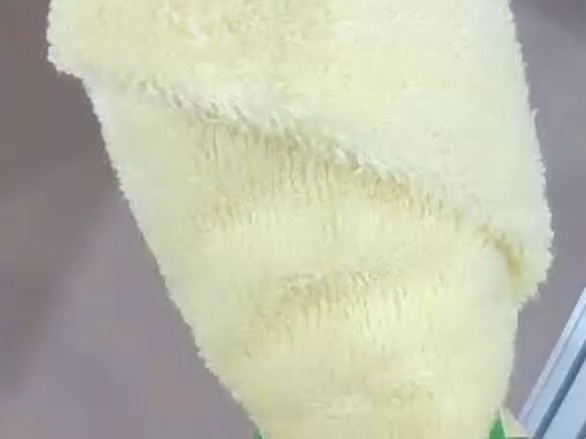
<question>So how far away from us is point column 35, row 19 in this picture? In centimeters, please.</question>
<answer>Estimated at 31.8 centimeters.</answer>
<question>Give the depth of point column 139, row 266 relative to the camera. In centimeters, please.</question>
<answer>It's about 31.8 centimeters away.</answer>
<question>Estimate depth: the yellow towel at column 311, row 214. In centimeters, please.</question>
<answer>Estimated at 8.5 centimeters.</answer>
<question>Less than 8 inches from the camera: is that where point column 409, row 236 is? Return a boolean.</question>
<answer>true</answer>
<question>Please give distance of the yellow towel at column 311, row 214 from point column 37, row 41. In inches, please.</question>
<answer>It's about 10.8 inches.</answer>
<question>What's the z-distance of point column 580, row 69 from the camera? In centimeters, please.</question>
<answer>32.1 centimeters from the camera.</answer>
